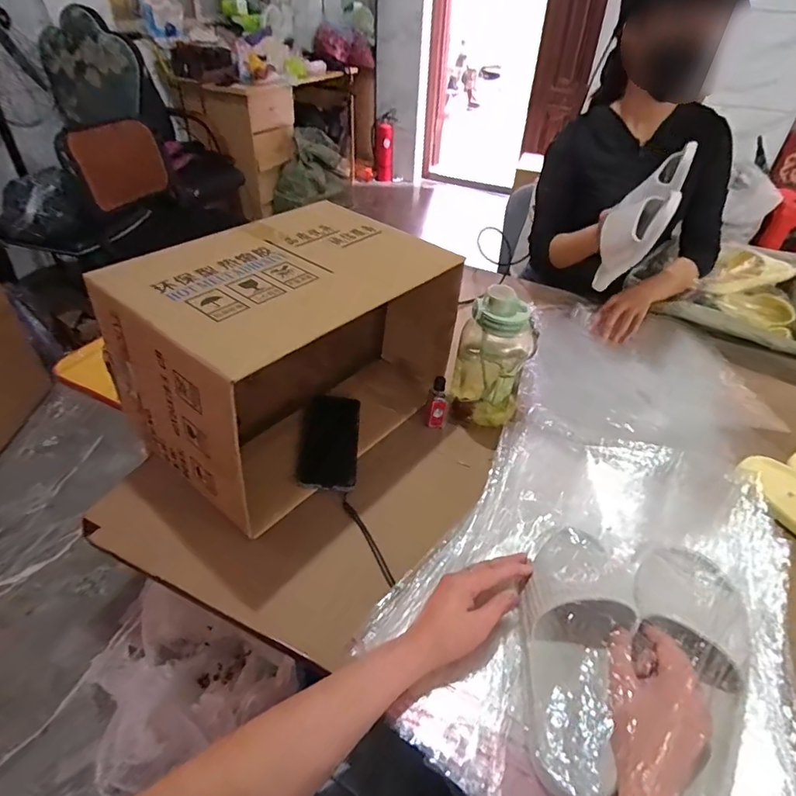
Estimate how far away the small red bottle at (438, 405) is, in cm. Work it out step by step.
Edge pixels: (443, 376), (434, 428)
True size ≈ 8.2 cm
Size in pixels = √((443 - 434)² + (428 - 376)²) = 53 px
Focal length ≈ 500 px
Depth = focal length × true size / size in pixels = 500 × 8.2 / 53 = 77.4 cm
